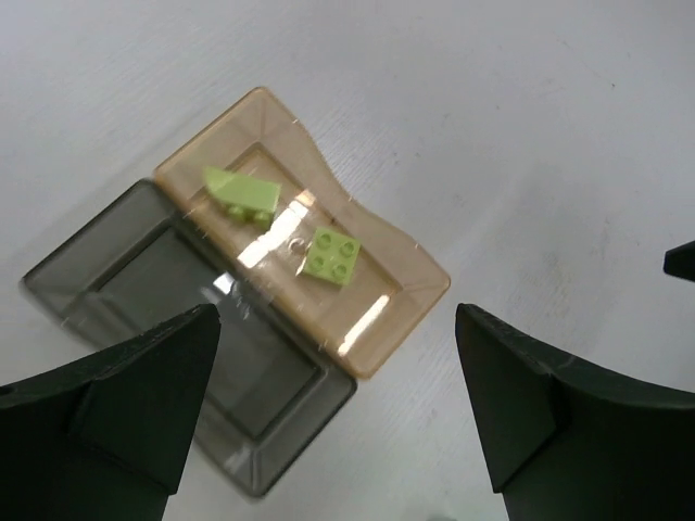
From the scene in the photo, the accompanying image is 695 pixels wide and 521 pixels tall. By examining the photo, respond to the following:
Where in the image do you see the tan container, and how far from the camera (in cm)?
(382, 306), 30.5 cm

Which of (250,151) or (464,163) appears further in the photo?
(464,163)

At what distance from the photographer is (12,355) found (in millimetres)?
249

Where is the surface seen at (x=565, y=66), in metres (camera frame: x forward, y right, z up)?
(0.368, 0.188, 0.175)

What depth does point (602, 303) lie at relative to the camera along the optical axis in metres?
0.35

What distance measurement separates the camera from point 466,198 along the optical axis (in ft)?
1.08

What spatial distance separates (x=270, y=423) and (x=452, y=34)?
0.33m

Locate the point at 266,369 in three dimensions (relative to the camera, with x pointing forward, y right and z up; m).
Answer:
(0.281, -0.056, -0.068)

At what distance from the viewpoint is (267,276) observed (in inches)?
11.35

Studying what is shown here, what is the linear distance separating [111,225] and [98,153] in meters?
0.08

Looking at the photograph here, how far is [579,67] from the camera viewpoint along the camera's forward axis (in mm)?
372

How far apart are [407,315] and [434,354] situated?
0.115ft

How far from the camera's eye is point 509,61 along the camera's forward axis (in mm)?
355

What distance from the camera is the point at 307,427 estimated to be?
0.23 m

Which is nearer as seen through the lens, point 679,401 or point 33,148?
point 679,401

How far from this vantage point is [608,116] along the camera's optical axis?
37.3 centimetres

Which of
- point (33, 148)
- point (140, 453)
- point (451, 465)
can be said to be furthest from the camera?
point (451, 465)

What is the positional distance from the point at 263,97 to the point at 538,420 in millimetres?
218
